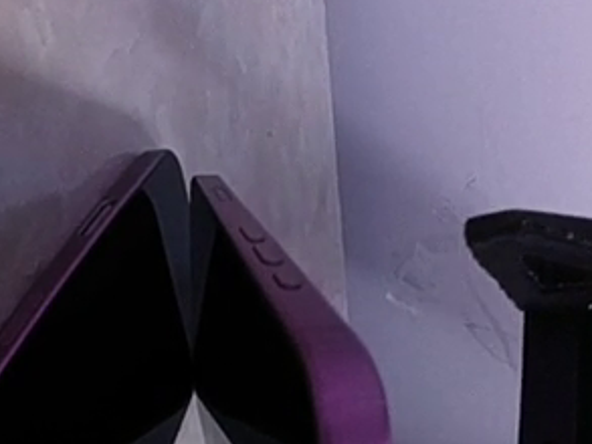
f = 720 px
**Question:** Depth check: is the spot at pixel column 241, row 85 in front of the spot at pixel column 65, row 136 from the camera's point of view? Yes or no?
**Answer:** no

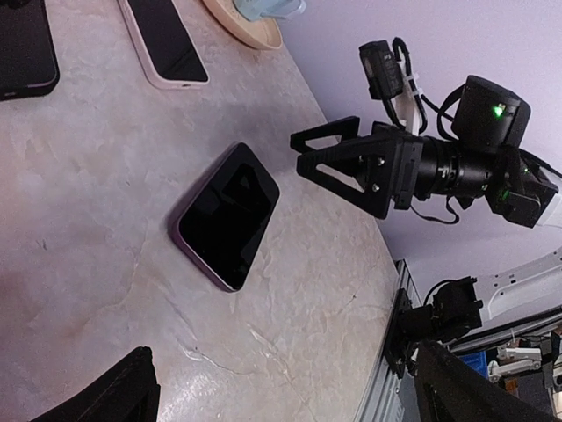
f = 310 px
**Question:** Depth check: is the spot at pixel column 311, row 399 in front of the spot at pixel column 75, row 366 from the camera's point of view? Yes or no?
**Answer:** no

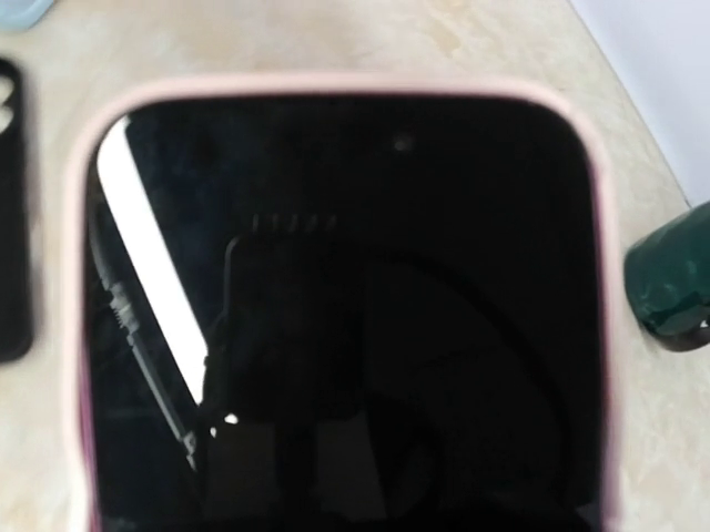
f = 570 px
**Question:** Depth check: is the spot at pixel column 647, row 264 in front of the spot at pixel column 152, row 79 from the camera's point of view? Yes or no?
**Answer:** no

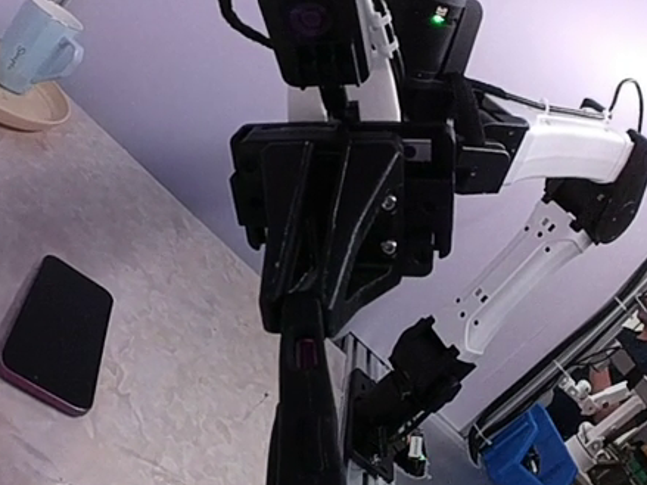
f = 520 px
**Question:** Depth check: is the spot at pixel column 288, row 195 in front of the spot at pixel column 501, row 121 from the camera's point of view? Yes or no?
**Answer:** yes

